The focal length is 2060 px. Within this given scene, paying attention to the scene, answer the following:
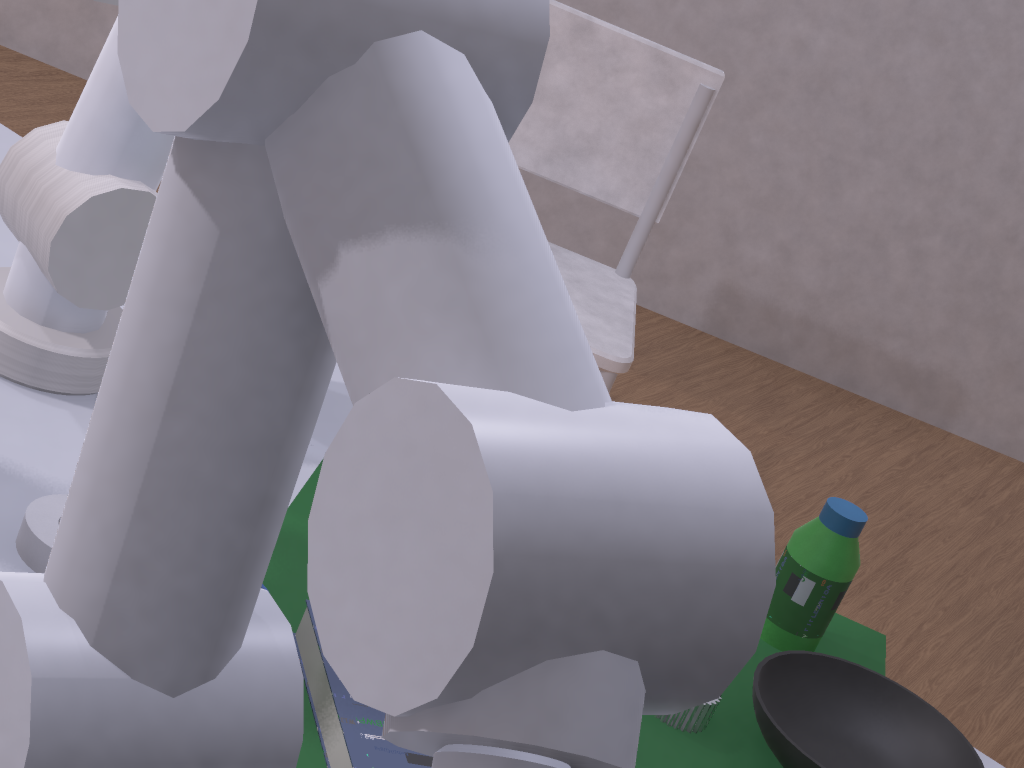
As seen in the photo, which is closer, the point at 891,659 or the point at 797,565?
the point at 797,565

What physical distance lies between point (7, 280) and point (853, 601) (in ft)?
9.063

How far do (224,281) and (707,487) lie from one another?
0.632ft

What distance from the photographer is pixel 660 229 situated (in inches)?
189.77

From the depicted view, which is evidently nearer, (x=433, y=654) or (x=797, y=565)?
(x=433, y=654)

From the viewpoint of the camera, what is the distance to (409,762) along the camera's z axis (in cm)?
106.1

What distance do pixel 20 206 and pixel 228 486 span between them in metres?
0.582

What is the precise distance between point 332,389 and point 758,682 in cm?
40.0

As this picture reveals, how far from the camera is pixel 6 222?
1336 millimetres

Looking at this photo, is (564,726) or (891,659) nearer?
(564,726)

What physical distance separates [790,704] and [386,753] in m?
0.342

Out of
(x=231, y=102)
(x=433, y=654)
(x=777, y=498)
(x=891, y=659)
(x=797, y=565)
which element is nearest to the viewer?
(x=433, y=654)

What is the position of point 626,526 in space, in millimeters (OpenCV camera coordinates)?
(37, 45, 656)

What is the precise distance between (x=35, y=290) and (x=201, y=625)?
1.863ft

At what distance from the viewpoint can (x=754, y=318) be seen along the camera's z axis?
16.030ft

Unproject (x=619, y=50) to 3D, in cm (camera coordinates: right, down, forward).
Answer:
(17.8, -55.2, 340.2)

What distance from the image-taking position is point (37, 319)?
131.5 centimetres

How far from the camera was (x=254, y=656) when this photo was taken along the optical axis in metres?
0.831

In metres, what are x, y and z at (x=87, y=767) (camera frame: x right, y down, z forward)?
(-0.161, 0.146, 0.781)

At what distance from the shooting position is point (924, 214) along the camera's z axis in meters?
4.761

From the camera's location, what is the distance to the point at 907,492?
449.1 cm

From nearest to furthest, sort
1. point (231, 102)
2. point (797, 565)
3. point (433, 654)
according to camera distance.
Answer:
1. point (433, 654)
2. point (231, 102)
3. point (797, 565)

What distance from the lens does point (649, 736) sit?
48.35 inches
